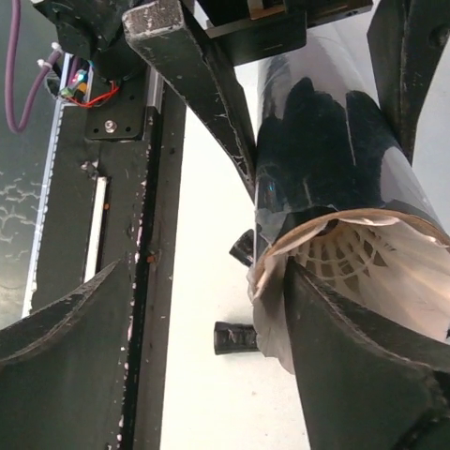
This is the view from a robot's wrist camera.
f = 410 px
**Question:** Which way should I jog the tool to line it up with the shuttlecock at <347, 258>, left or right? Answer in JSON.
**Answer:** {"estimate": "right"}

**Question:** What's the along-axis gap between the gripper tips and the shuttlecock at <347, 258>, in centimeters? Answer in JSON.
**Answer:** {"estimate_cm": 1.6}

